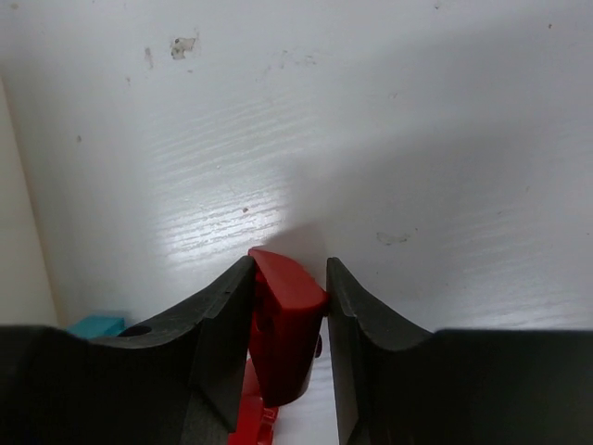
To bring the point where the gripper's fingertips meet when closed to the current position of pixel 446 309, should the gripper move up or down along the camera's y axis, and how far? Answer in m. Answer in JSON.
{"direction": "down", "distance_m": 0.019}

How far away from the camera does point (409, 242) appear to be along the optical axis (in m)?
0.152

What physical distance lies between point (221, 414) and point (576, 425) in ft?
0.265

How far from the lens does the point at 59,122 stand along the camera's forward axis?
6.46 inches

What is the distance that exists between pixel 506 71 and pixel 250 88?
100mm

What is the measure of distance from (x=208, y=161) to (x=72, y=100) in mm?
69

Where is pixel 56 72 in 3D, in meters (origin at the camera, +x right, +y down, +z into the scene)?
(-0.111, -0.066, 0.161)

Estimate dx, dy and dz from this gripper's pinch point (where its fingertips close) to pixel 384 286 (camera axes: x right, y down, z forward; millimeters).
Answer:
(40, 10, 7)

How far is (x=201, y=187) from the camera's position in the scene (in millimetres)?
160

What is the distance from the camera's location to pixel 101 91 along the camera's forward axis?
159 millimetres

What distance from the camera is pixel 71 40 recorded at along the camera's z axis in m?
0.158

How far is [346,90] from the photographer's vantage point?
0.479 feet

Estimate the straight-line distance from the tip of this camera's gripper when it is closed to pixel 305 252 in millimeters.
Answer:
12

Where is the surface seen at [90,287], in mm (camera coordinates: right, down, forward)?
(-104, 33, 174)

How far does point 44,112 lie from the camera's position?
16.4 centimetres

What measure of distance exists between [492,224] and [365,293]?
0.247 ft

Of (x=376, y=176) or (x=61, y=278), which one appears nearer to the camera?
(x=376, y=176)

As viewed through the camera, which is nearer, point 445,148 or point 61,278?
point 445,148

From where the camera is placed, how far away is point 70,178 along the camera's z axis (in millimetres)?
167

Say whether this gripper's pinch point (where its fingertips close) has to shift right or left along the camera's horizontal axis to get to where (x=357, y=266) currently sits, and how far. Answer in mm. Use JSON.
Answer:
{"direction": "right", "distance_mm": 28}

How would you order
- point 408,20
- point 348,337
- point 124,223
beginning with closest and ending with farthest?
point 348,337 → point 408,20 → point 124,223

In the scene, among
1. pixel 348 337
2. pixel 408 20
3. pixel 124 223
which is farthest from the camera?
pixel 124 223

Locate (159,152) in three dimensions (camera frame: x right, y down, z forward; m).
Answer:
(-0.064, -0.030, 0.160)

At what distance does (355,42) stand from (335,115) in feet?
0.096

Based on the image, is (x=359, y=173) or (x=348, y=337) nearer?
(x=348, y=337)

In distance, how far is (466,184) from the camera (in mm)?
145

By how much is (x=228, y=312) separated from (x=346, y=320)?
0.032m
